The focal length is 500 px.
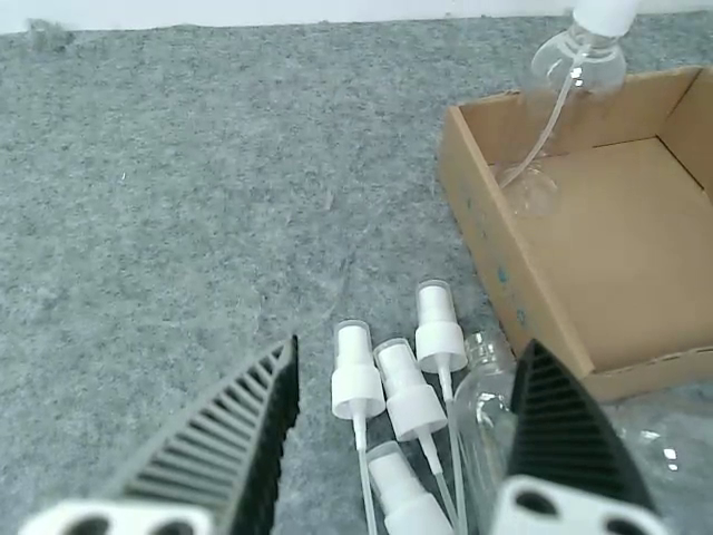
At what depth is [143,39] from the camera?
1.472 ft

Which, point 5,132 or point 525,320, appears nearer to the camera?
point 525,320

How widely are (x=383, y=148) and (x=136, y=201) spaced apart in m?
0.182

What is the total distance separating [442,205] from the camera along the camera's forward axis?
13.82 inches

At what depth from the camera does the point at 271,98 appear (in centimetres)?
40.9

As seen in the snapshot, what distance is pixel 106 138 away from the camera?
0.388 meters

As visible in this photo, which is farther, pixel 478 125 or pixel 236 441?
pixel 478 125

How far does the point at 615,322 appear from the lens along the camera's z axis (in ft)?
0.992

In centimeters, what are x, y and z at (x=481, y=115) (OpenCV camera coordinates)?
(8.0, -9.9, 31.8)

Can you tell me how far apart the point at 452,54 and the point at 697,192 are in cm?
22.3

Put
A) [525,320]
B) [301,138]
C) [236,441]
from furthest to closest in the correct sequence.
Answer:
[301,138]
[525,320]
[236,441]

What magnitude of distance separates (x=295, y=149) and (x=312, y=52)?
11.6cm

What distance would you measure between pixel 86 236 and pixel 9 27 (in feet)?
0.900

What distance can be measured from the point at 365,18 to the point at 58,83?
27.7 centimetres

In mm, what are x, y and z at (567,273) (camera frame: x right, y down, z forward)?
(133, 1, 315)

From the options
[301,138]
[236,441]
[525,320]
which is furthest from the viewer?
[301,138]

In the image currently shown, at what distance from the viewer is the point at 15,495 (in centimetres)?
25.3

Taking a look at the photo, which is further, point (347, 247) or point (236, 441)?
point (347, 247)

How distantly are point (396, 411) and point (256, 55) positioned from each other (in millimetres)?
337

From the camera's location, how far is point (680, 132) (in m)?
0.352

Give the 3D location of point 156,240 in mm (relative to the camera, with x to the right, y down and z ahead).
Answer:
(-133, -21, 335)

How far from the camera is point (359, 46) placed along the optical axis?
44.3 cm

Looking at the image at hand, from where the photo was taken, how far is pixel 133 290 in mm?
315
